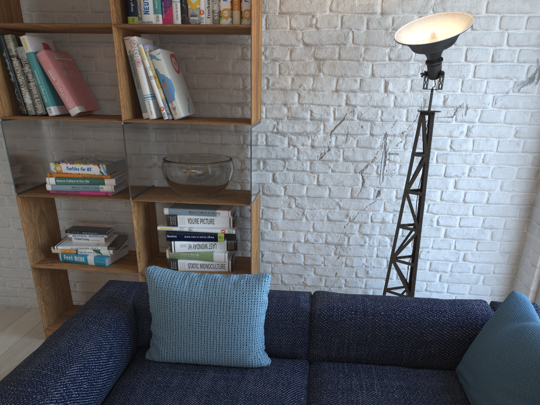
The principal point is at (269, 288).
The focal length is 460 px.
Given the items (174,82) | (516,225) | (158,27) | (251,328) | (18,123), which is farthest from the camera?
(516,225)

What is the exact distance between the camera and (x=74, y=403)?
60.3 inches

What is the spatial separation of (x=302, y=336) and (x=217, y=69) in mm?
1587

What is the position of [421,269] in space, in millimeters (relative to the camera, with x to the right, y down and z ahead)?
(956, -120, 2899)

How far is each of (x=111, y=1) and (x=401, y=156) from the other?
167 centimetres

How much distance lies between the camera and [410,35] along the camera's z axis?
2102 mm

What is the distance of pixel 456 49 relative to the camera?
7.86ft

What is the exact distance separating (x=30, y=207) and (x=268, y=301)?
160cm

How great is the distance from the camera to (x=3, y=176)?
294 centimetres

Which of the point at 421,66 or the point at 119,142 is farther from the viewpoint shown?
the point at 119,142

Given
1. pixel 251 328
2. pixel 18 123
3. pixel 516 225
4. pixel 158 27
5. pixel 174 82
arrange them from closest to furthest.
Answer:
pixel 251 328, pixel 158 27, pixel 174 82, pixel 18 123, pixel 516 225

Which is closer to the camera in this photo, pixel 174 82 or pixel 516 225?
pixel 174 82

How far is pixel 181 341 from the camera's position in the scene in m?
1.90

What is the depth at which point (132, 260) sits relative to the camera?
9.27 feet

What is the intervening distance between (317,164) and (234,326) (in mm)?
1289

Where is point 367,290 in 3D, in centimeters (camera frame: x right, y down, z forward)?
(64, 2, 300)

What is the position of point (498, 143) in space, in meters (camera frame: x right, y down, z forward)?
(1.27, -0.81, 2.56)

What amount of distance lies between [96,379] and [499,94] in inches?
96.0

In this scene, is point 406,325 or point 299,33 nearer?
point 406,325

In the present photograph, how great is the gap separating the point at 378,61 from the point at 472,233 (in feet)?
3.71

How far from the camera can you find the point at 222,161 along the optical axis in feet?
8.89

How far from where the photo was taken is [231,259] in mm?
2678

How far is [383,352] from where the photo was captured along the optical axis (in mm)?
1999
